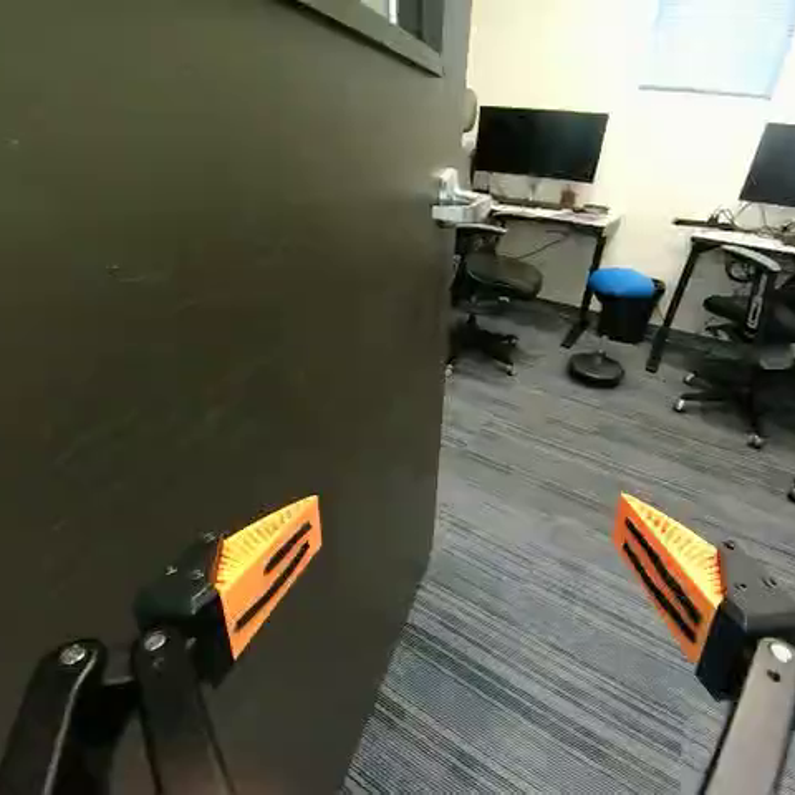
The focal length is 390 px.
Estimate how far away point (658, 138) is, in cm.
233.6
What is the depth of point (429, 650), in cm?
100.7
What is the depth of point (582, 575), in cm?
121.2
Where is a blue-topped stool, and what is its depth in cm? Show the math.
Position in the image: (628, 293)
Edges: (585, 383), (632, 268)
Size in pixels = √((632 − 585)² + (383 − 268)²) = 124 px
Physical size ≈ 62.0 cm
Distance = focal length × physical size / size in pixels = 390 × 62.0 / 124 = 195.0 cm
